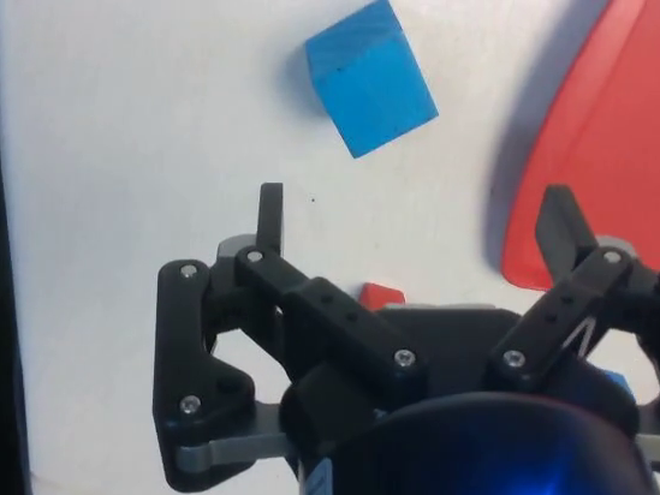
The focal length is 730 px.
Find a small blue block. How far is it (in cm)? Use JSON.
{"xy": [368, 81], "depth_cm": 35.5}
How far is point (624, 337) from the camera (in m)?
0.55
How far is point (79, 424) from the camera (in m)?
0.58
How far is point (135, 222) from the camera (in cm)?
46.3
